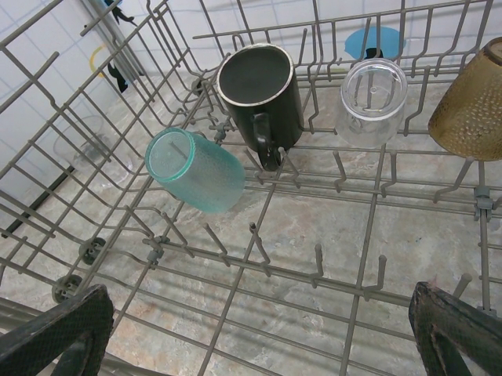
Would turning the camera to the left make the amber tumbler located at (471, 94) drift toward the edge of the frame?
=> Yes.
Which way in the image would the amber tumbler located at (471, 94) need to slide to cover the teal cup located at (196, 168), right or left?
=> Left.
